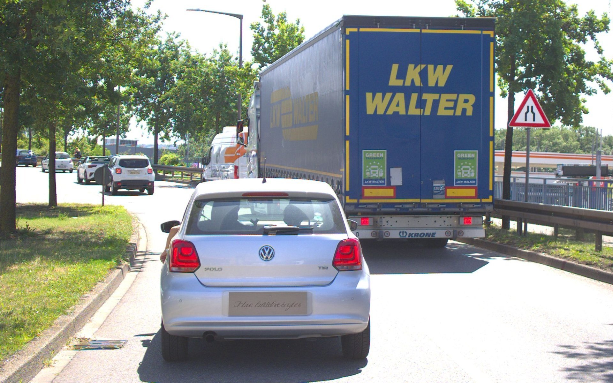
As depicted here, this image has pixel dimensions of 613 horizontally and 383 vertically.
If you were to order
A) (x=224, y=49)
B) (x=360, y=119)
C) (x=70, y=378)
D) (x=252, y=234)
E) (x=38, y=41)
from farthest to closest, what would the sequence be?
1. (x=224, y=49)
2. (x=38, y=41)
3. (x=360, y=119)
4. (x=252, y=234)
5. (x=70, y=378)

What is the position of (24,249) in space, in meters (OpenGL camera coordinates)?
(-4.61, -1.01, -18.00)

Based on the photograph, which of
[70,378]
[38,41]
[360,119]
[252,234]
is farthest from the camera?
[38,41]

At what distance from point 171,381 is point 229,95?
4918 cm

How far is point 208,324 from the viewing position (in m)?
8.04

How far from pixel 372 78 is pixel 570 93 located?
6.58 m

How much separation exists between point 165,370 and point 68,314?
2.31 m

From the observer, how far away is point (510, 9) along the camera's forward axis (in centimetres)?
2324

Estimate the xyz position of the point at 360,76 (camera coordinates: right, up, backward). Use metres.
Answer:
(0.90, 1.77, -17.56)

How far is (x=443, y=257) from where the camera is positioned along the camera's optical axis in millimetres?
18655

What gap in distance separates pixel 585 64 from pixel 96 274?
501 inches

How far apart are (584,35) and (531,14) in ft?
5.08

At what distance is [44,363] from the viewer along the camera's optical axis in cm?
826

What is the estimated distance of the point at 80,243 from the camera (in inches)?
730

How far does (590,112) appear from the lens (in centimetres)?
2403

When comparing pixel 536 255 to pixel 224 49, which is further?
pixel 224 49

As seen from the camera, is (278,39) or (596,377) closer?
(596,377)

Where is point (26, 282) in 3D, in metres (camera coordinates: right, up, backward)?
(-3.43, -1.16, -13.48)

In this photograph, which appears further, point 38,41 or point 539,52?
point 539,52

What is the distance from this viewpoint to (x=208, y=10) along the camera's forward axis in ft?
174

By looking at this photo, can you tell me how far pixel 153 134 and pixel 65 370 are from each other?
62716 mm

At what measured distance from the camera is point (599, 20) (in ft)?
74.3

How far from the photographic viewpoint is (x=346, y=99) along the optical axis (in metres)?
18.6
